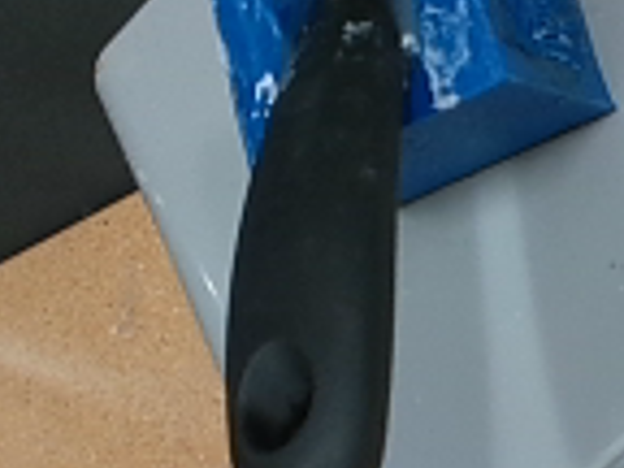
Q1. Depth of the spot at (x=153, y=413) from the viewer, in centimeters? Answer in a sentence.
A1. Relative to the camera, the spot at (x=153, y=413) sits at a depth of 66.7 centimeters.

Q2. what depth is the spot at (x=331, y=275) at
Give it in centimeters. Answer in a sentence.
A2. From where the picture was taken, the spot at (x=331, y=275) is about 16.9 centimeters away.

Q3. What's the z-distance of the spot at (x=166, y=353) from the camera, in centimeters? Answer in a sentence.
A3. From the lens, the spot at (x=166, y=353) is about 67.8 centimeters away.

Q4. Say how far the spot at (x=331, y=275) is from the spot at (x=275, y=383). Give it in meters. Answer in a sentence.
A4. The actual distance between the spot at (x=331, y=275) and the spot at (x=275, y=383) is close to 0.015 meters.

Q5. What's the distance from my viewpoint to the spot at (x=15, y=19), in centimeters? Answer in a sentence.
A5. From the lens, the spot at (x=15, y=19) is about 61.2 centimeters away.

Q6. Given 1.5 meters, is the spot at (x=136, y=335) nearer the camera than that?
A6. Yes

